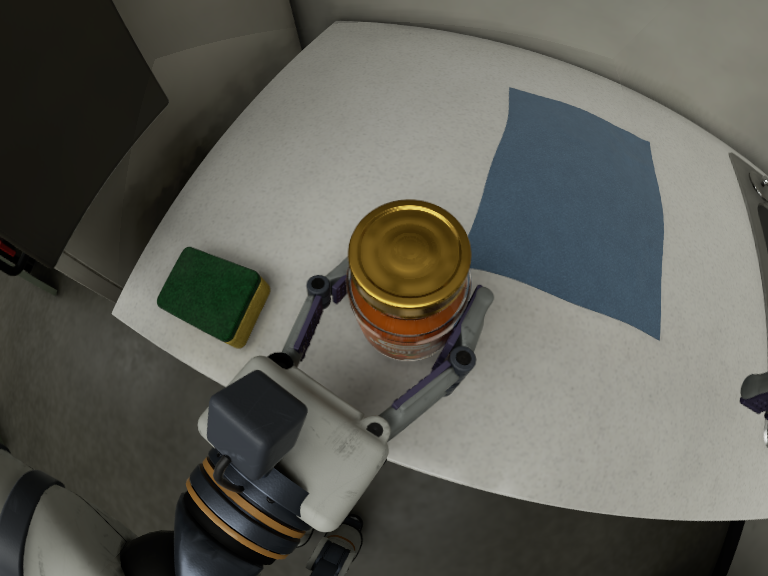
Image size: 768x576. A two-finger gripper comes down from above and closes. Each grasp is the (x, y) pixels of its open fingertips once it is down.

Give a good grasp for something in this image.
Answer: [[196, 341], [237, 258]]

